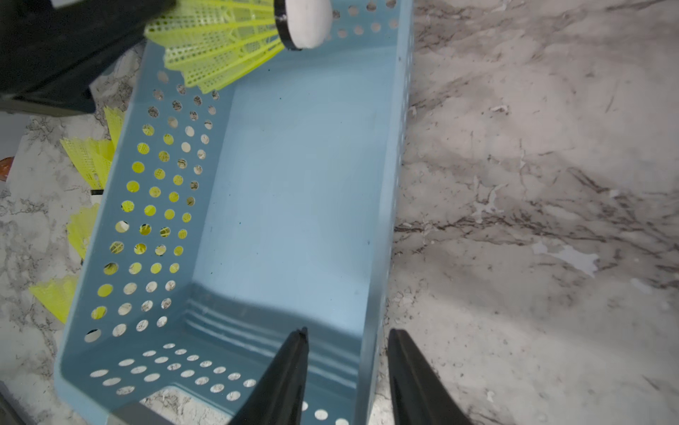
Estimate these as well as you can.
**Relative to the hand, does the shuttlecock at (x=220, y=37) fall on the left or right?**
left

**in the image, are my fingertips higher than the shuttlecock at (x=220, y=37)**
no

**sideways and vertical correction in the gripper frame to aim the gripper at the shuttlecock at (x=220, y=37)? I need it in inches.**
2.3in to the left, then 4.2in up

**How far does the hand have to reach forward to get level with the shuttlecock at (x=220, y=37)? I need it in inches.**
2.7in

